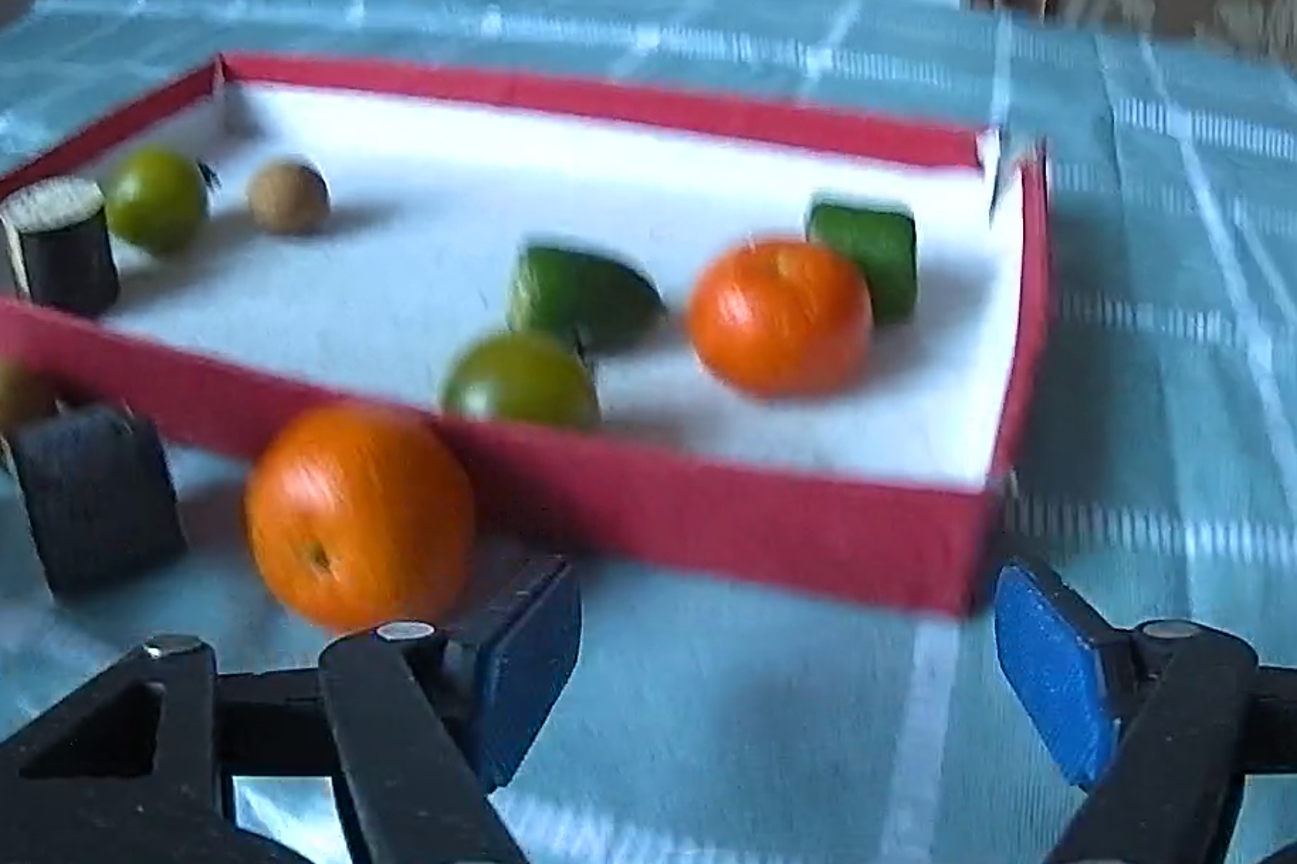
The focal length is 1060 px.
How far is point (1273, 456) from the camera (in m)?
0.258
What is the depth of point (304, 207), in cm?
30.3
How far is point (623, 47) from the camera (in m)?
0.520
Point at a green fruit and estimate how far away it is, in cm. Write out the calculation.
Pixel: (512, 373)
Opposite edges: (453, 368), (594, 385)
Size in pixels = √((594 - 453)² + (385 - 368)²) = 142 px
Real size ≈ 3.1 cm
Distance = focal length · real size / size in pixels = 1060 · 3.1 / 142 = 23.1 cm
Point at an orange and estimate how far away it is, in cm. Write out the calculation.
Pixel: (781, 317)
Opposite edges: (687, 317), (871, 317)
Size in pixels = 871 - 687 = 184 px
Real size ≈ 4.5 cm
Distance = focal length · real size / size in pixels = 1060 · 4.5 / 184 = 25.9 cm
